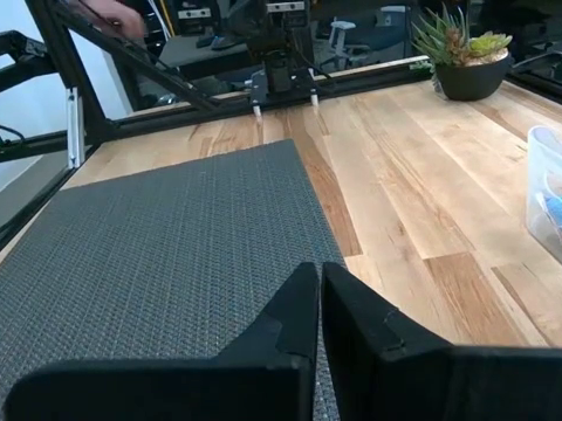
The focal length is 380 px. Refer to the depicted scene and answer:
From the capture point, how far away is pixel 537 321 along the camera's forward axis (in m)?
0.239

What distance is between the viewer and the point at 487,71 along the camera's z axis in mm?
534

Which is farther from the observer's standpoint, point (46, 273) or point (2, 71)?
point (2, 71)

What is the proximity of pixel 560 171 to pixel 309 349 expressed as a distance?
273mm

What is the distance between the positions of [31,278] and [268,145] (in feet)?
1.130

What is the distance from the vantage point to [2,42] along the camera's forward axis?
26.66 inches

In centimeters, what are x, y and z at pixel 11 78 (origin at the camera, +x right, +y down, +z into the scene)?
(-49.6, -24.2, 68.8)

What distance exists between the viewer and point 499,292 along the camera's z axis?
0.264 metres

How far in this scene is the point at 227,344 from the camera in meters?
0.270

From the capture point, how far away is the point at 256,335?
6.4 cm

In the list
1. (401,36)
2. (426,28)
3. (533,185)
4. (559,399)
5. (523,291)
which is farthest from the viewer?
(401,36)

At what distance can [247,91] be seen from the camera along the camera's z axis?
2.589 ft

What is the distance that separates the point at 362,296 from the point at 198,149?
0.561m

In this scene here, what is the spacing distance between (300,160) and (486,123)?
25.1 centimetres

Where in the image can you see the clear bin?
(556, 200)

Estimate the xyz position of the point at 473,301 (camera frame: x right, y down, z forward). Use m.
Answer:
(0.135, 0.064, 0.263)

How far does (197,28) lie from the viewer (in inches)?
21.72

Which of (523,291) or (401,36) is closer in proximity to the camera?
(523,291)
